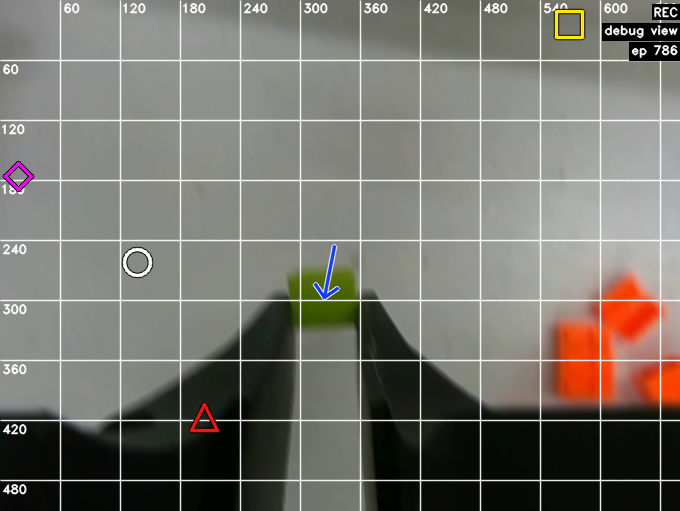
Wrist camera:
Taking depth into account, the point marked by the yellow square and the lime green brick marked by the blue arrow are fifteen centimetres apart.
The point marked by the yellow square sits twenty-one centimetres from the camera.
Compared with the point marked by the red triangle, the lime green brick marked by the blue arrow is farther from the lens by six centimetres.
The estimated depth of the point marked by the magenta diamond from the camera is twenty-five centimetres.
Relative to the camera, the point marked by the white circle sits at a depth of twenty-four centimetres.
